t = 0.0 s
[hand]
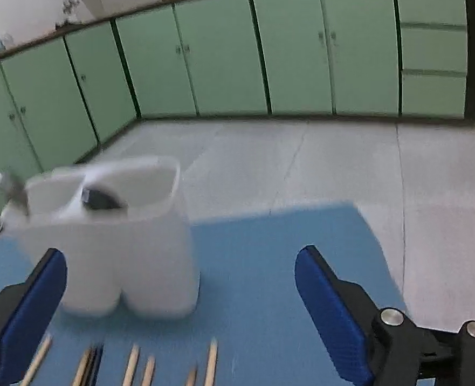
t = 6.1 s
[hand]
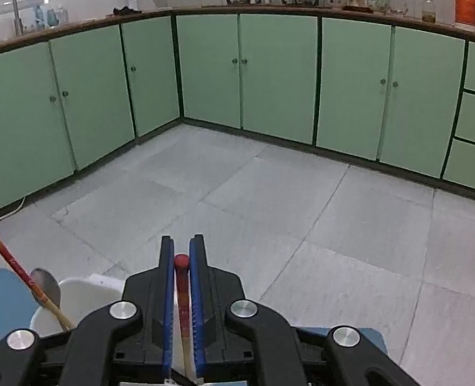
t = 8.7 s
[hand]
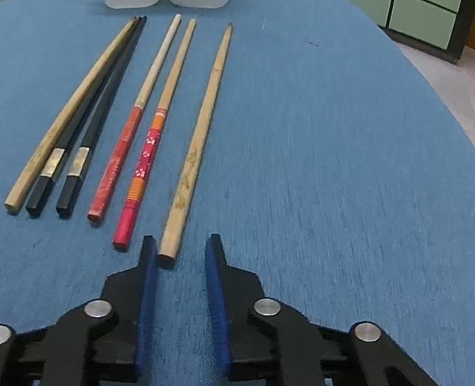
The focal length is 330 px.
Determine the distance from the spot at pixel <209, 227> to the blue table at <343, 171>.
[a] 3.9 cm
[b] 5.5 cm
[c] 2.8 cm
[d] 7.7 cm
[d]
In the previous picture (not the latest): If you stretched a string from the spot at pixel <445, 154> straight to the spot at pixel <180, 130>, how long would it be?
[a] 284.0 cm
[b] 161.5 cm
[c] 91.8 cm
[b]
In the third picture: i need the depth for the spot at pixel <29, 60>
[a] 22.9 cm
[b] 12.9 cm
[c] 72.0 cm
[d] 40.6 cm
[a]
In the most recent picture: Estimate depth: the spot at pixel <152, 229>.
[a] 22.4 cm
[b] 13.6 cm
[b]
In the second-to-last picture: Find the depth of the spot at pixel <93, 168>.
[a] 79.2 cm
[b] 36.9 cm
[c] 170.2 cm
[c]
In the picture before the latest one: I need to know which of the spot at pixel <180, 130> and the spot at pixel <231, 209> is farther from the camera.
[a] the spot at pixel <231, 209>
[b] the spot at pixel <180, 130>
[b]
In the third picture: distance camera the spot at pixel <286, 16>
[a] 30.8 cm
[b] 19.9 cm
[a]
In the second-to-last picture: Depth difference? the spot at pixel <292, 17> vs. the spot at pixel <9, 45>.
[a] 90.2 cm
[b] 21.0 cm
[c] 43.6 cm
[c]
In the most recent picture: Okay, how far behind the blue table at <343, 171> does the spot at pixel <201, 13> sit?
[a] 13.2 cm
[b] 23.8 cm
[a]
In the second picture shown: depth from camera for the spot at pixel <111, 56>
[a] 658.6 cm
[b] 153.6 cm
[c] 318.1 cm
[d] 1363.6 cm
[b]
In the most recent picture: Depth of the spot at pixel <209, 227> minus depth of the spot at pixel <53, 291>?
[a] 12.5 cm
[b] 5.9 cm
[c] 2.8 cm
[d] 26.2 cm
[c]
